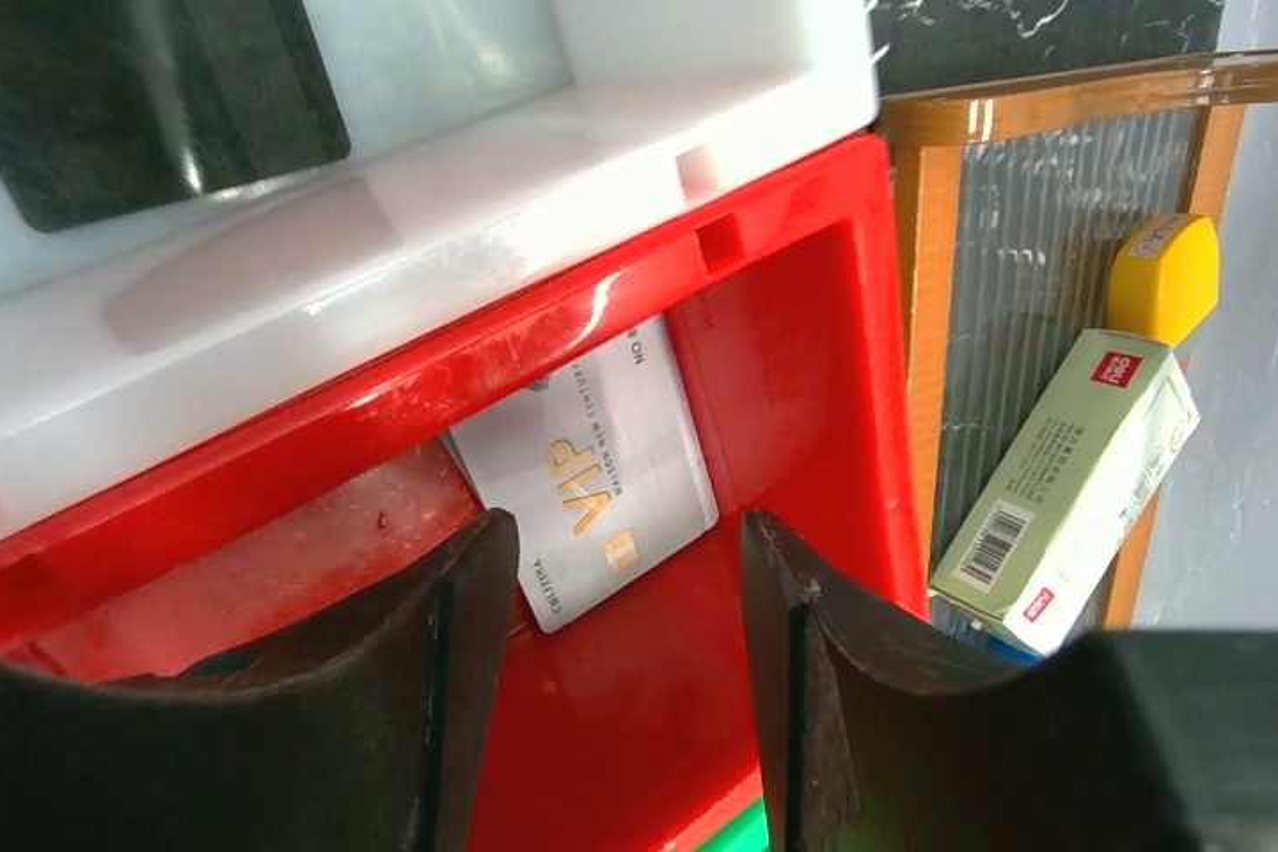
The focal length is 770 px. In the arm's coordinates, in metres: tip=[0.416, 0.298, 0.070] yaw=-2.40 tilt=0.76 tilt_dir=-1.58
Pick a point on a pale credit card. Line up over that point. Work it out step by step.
Pale credit card: pixel (581, 457)
Going straight down, the gripper lands at: (532, 459)
Offset right in the picture ≈ 0.013 m
Offset up in the picture ≈ -0.002 m
Picture right, in the arm's axes = (cos(yaw), sin(yaw)) = (cos(-2.40), sin(-2.40)) = (-0.737, -0.675)
Picture up, in the arm's axes = (-sin(yaw), cos(yaw)) = (0.675, -0.737)
Move = offset right × picture right + offset up × picture up = 0.013 × (-0.737, -0.675) + (-0.002) × (0.675, -0.737) = (-0.011, -0.007) m
Target = tip + move = (0.416, 0.298) + (-0.011, -0.007) = (0.405, 0.291) m
Length of the move = √((-0.011)² + (-0.007)²) = 0.013 m
Lined up to begin with (within 0.02 m)? 0.013 < 0.02, so yes
